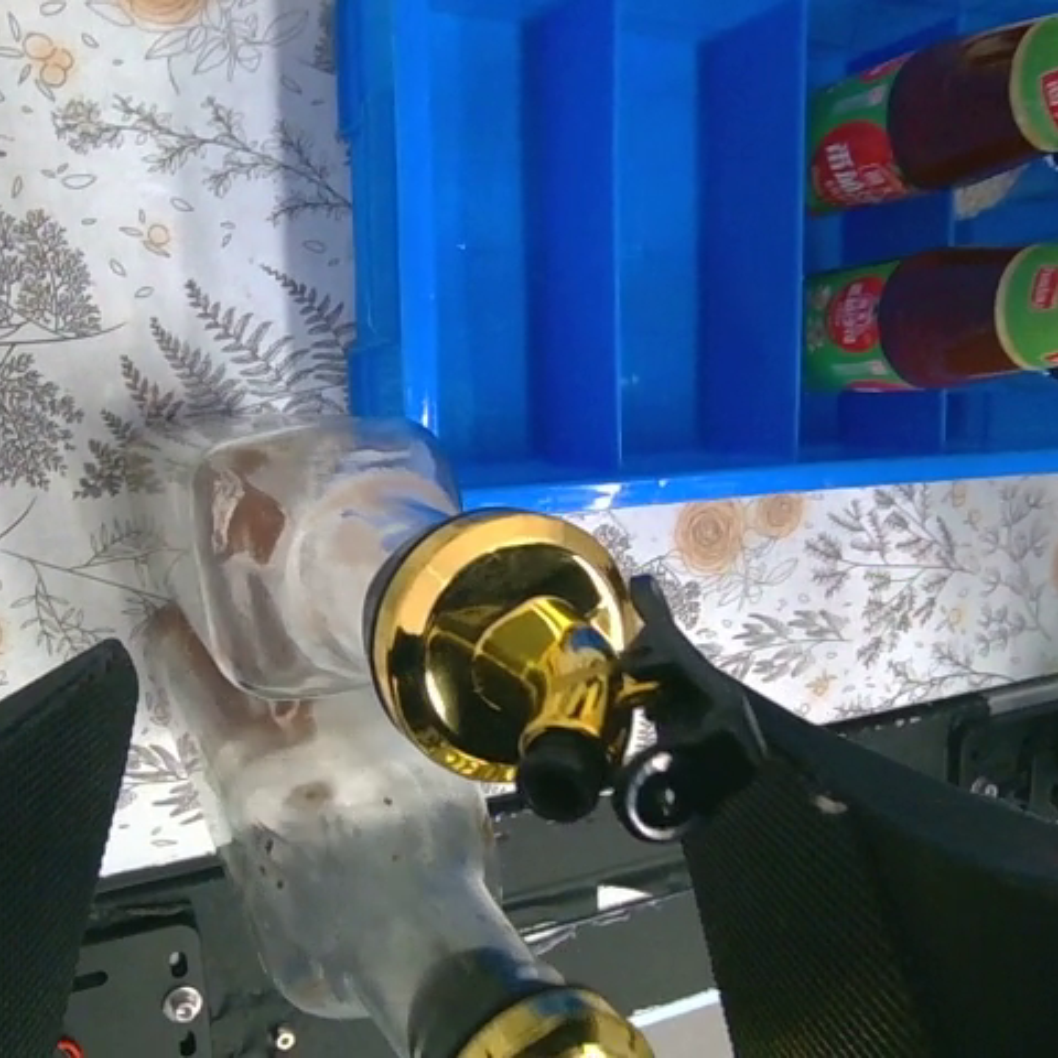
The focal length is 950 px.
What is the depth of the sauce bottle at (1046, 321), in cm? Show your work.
Real size ≈ 4.1 cm
Endpoints: (1038, 245), (1052, 370)
Size in the image = √((1052 − 1038)² + (370 − 245)²) = 126 px
Depth = focal length × real size / size in the image = 950 × 4.1 / 126 = 30.9 cm
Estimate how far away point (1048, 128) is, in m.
0.304
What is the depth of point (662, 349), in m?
0.420
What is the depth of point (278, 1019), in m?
0.392
